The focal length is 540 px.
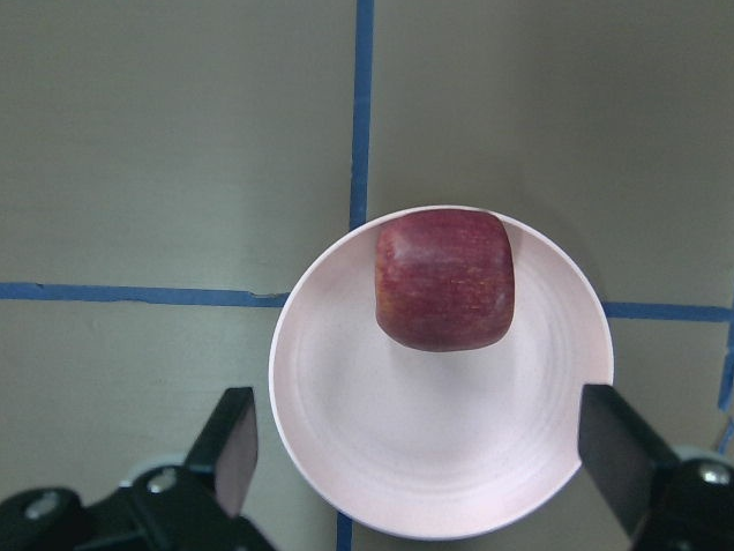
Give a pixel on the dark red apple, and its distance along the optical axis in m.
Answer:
(446,277), 0.244 m

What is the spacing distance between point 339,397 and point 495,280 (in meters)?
0.134

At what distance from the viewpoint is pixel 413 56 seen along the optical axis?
0.306 m

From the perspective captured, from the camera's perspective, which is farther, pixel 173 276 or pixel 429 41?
pixel 173 276

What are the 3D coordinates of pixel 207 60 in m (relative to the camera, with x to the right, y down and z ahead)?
(-0.091, -0.122, 0.307)

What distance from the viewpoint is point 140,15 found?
0.303 m

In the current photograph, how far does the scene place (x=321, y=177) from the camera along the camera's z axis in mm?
317

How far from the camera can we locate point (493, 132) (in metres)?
0.313

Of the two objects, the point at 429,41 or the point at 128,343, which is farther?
the point at 128,343

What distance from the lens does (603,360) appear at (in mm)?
307

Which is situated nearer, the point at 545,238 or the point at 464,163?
the point at 545,238

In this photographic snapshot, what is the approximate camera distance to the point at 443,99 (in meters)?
0.310

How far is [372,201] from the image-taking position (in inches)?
12.57

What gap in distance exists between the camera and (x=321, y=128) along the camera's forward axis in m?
0.313

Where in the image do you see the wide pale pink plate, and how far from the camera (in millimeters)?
(439,436), 335 millimeters

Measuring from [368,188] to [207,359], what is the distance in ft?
0.473

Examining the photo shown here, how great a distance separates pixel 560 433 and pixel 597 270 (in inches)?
3.97

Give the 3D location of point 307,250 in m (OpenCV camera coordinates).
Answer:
(-0.036, -0.015, 0.324)

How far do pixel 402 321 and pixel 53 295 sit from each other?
219mm
